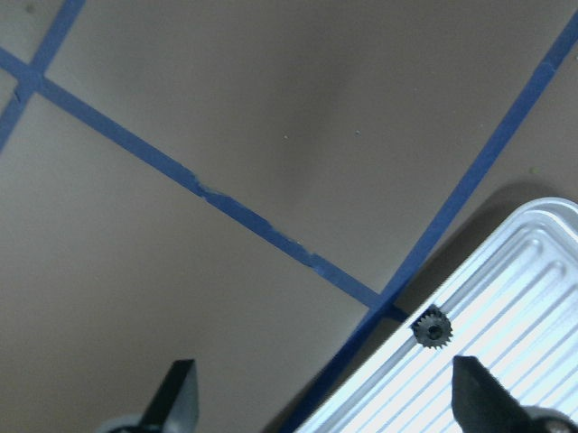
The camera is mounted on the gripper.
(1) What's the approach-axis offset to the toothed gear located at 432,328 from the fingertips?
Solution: around 8.0 cm
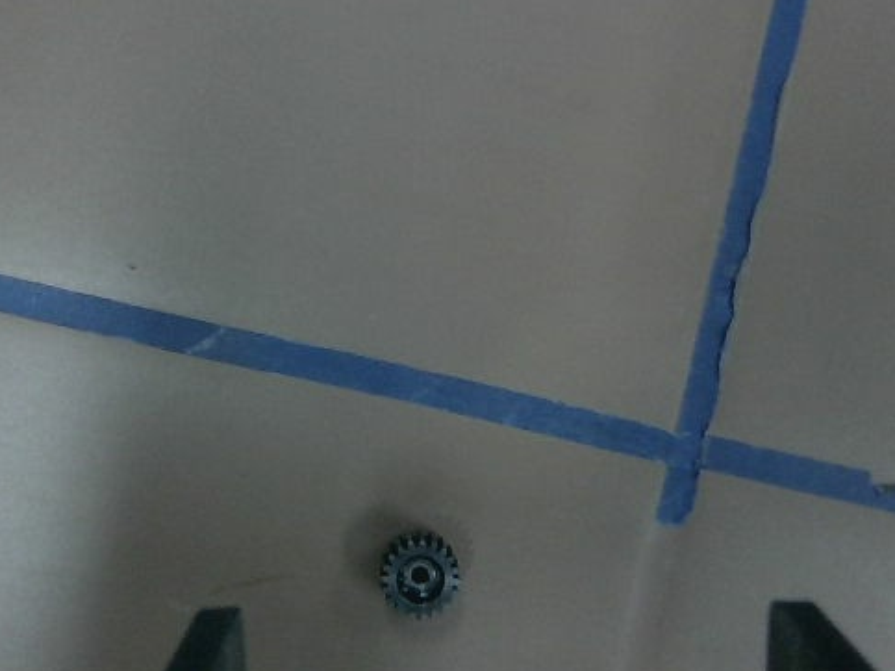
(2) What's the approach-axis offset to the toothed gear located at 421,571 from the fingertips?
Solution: around 7.5 cm
